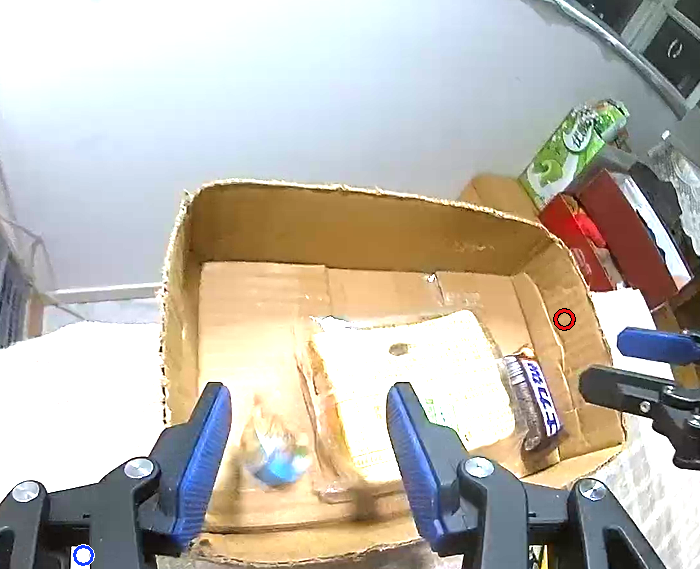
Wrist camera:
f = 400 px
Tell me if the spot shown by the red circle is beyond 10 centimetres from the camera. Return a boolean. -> True
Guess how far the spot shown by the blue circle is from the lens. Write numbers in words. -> Thirteen centimetres.
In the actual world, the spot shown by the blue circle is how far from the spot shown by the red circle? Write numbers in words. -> Thirty-three centimetres.
